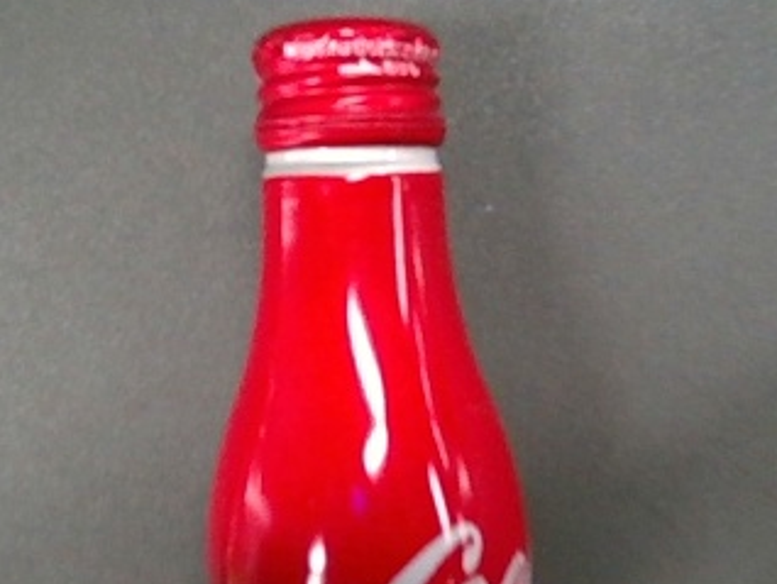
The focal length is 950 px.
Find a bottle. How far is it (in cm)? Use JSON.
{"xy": [367, 538], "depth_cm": 12.6}
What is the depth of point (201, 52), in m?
0.166
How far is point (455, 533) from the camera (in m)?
0.130
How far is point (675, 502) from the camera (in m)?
0.176
